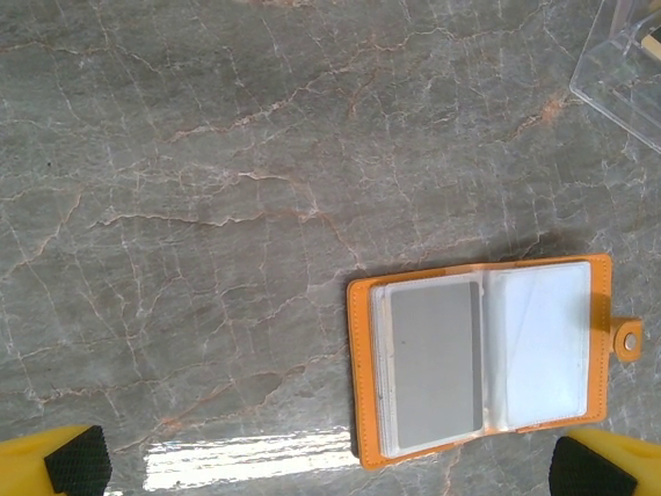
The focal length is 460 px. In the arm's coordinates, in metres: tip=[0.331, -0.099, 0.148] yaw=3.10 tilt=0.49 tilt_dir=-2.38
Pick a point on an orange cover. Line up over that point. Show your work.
Orange cover: at (601, 265)
Going straight down, the gripper lands at: (234, 323)
Gap right in the picture ≈ 0.204 m
Gap up in the picture ≈ 0.022 m
Picture right, in the arm's axes = (cos(yaw), sin(yaw)) = (cos(3.10), sin(3.10)) = (-0.999, 0.042)
Picture up, in the arm's axes = (-sin(yaw), cos(yaw)) = (-0.042, -0.999)
Move = gap right × picture right + gap up × picture up = 0.204 × (-0.999, 0.042) + 0.022 × (-0.042, -0.999) = (-0.205, -0.013) m
New position = tip + move = (0.331, -0.099) + (-0.205, -0.013) = (0.126, -0.112) m
Length of the move = √((-0.205)² + (-0.013)²) = 0.205 m
Lined up before the move (within 0.02 m)? 0.205 ≥ 0.02, so no
